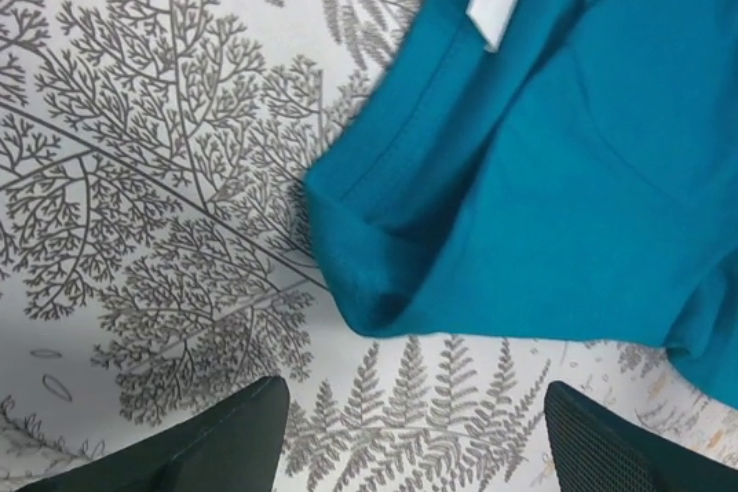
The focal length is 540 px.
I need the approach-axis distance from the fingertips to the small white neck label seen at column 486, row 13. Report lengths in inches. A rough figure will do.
3 inches
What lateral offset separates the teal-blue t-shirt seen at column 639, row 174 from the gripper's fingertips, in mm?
right 91 millimeters
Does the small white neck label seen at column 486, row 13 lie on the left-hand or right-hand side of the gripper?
right
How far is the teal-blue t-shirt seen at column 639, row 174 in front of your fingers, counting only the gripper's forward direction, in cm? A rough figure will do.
10 centimeters
